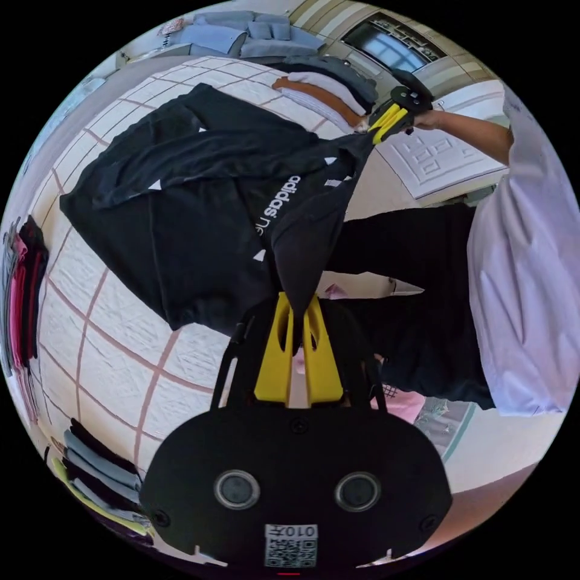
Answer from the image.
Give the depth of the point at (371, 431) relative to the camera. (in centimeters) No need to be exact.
4cm
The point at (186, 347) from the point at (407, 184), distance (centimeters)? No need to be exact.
233cm
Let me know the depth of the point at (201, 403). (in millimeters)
252mm
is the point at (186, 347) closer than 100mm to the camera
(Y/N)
N
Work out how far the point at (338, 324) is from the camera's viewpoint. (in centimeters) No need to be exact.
9cm
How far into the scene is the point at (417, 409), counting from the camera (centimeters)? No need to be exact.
47cm
